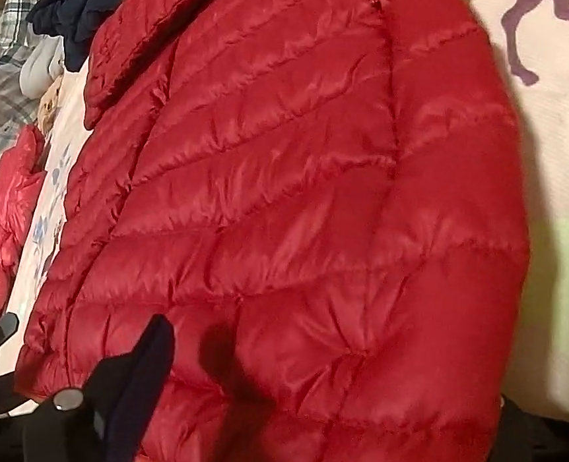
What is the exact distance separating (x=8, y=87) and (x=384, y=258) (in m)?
1.319

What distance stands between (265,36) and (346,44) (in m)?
0.055

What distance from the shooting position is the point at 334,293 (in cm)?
10.2

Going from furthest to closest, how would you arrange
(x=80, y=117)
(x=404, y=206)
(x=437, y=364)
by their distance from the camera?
(x=80, y=117) → (x=404, y=206) → (x=437, y=364)

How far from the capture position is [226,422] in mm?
112

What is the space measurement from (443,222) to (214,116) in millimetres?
134

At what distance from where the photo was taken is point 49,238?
541 mm

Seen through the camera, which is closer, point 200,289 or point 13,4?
point 200,289

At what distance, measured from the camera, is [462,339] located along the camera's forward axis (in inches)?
2.92

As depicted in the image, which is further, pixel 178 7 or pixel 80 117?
pixel 80 117

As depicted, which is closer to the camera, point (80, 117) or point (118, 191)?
point (118, 191)

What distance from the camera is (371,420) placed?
0.252 feet

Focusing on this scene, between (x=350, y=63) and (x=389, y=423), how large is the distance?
123mm

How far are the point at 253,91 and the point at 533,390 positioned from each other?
0.159 metres

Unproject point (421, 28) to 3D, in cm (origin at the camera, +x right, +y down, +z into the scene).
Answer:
(4.9, -7.1, 12.5)

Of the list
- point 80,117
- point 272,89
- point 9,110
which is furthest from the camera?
point 9,110

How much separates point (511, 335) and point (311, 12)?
15.6cm

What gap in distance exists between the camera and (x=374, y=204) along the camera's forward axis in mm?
108

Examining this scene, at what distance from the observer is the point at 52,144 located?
78.4cm

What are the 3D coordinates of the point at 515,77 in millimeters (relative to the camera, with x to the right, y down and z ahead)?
(76, -49, 110)

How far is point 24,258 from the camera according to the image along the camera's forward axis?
0.665 metres

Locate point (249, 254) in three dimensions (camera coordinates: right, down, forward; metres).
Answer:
(-0.011, 0.007, 0.130)

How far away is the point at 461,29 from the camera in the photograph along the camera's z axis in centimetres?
11.5
